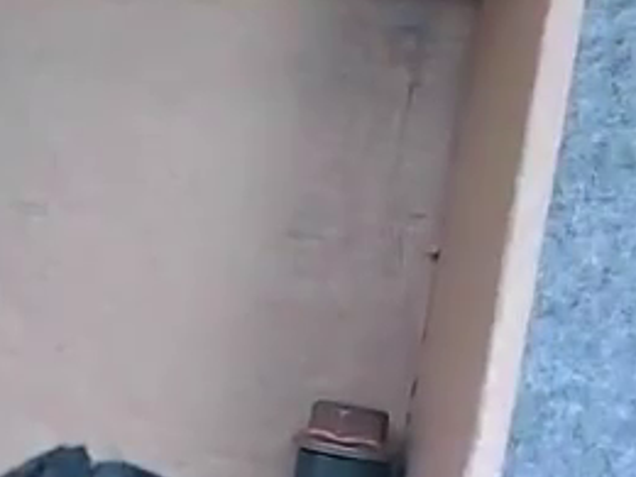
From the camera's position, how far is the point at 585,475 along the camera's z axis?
0.23 metres

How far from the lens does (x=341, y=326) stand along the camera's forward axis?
0.23 meters

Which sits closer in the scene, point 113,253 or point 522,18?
point 522,18

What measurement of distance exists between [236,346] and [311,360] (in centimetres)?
1.6

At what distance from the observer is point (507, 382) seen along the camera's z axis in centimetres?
16.3

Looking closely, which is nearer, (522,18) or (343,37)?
(522,18)

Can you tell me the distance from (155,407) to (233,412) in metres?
0.02

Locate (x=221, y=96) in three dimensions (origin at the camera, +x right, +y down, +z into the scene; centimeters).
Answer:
(-2.1, -3.0, 23.8)

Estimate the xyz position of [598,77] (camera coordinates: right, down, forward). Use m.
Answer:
(0.057, -0.033, 0.239)

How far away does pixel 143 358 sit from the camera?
0.23m

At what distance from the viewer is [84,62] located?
0.781 feet

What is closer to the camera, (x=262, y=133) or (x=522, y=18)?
(x=522, y=18)

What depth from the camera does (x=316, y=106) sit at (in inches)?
9.35

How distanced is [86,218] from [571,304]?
0.10 m

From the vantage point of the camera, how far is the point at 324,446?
22.0 cm

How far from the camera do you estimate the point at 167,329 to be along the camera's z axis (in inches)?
9.06

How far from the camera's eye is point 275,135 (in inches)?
9.32

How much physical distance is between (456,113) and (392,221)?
1.03 inches

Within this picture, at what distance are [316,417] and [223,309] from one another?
2.9cm

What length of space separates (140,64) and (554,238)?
0.308 feet

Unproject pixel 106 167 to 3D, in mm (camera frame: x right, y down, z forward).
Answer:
(-45, -15, 235)
